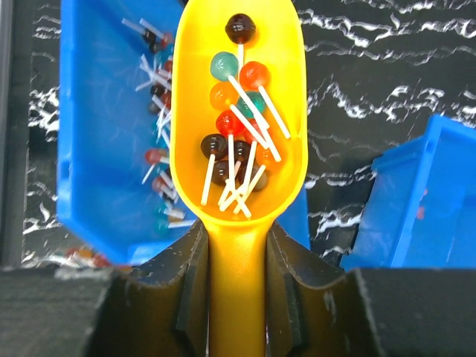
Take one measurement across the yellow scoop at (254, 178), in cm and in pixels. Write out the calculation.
Actual span ≈ 5.3 cm
Edges: (173, 178), (303, 178)
Span in pixels = 303 - 173 = 130 px
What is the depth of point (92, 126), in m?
0.210
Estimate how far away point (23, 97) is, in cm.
38.0
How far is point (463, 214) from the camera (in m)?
0.388
